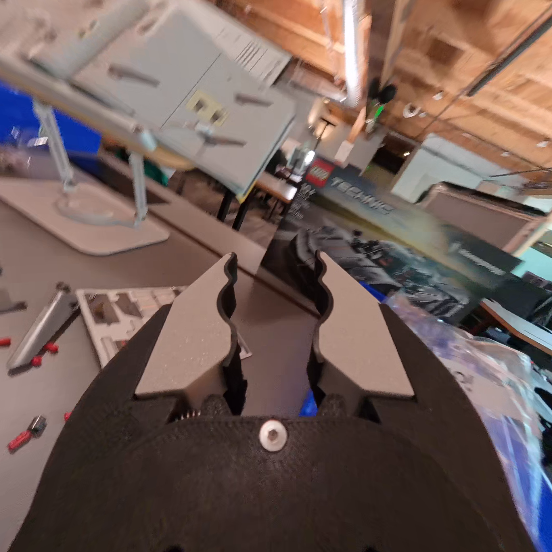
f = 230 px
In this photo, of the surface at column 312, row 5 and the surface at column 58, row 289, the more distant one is the surface at column 312, row 5.
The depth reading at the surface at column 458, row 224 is 0.60 m.
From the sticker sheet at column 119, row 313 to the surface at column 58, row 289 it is 0.08 m.
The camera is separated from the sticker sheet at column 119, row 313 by 0.26 m.
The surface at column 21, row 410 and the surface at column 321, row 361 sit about 0.24 m from each other.
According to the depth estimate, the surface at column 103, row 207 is 0.43 m from the camera.
